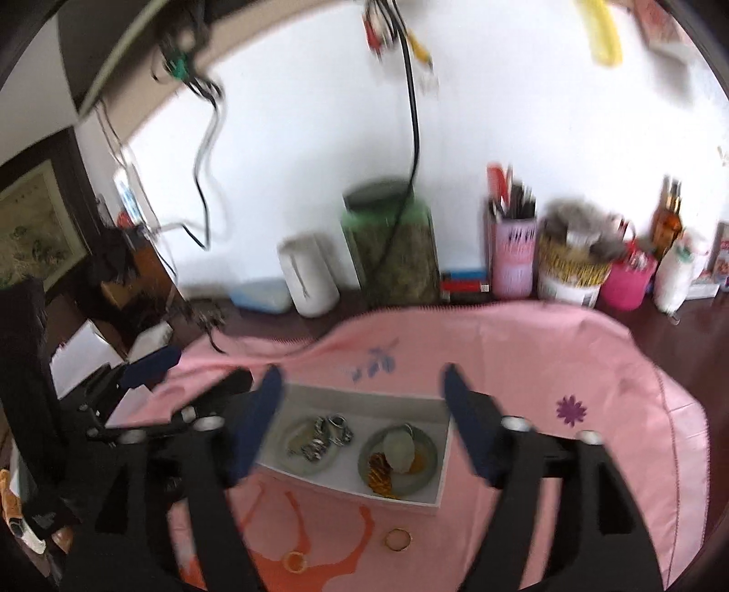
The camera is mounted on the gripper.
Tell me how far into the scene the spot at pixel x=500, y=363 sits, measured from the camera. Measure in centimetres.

About 27.2 cm

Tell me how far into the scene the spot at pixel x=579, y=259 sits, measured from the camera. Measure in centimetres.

About 24.9 cm

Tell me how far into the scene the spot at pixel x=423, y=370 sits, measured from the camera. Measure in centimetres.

About 29.8 cm

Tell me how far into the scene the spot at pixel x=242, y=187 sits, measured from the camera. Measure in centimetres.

About 40.7 cm

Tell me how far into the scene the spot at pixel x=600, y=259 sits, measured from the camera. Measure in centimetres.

About 23.1 cm

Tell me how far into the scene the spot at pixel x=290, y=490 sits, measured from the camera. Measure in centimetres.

About 21.6 cm

